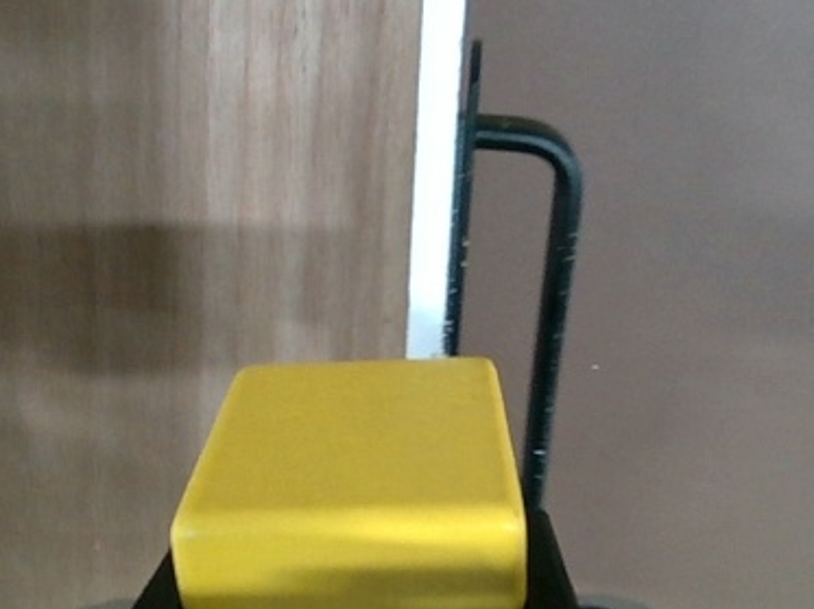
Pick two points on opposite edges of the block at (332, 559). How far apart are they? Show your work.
Physical span ≈ 4.8 cm
Edges: (175, 559), (524, 559)
Span in pixels = 524 - 175 = 349 px
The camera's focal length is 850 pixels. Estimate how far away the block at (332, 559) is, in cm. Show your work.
Distance = focal length · physical span / span in pixels = 850 · 4.8 / 349 = 11.7 cm
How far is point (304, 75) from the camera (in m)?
0.250
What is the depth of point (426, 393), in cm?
14.3
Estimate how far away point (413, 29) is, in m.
0.188
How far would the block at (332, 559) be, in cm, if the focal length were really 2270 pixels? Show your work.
Distance = focal length · physical span / span in pixels = 2270 · 4.8 / 349 = 31.2 cm
